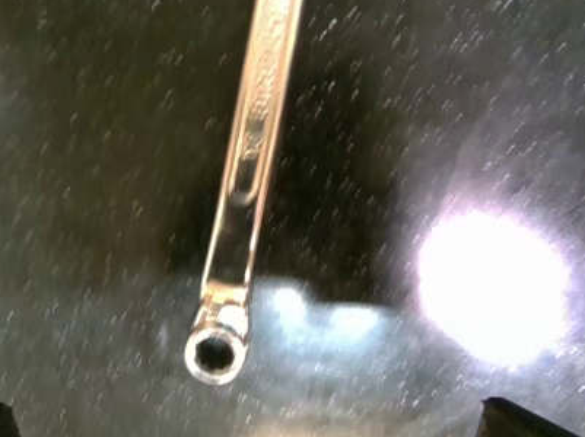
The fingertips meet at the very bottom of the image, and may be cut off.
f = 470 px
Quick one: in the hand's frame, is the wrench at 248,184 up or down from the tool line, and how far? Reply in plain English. The gripper's vertical error to the wrench at 248,184, expressed in its own frame, is 3.7 cm up.
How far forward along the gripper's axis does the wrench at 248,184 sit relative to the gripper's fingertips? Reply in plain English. Projected onto the approach axis, the distance from the fingertips to the wrench at 248,184 comes to 4.8 cm.
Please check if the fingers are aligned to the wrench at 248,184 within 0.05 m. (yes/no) yes
